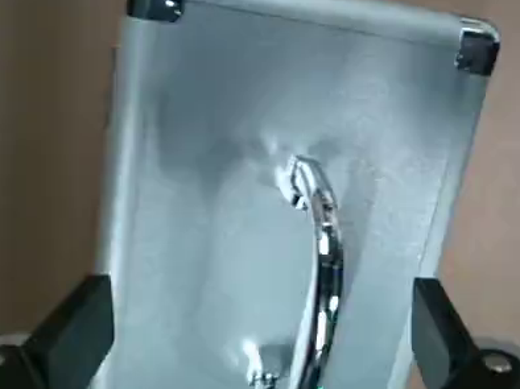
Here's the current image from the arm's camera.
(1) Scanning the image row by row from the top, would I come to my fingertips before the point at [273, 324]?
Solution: Yes.
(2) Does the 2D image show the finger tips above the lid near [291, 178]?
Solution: No.
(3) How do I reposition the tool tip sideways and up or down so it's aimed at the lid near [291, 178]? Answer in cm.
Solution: Right: 0.7 cm; up: 2.1 cm.
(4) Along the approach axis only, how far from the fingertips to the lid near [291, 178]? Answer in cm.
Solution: 5.1 cm.
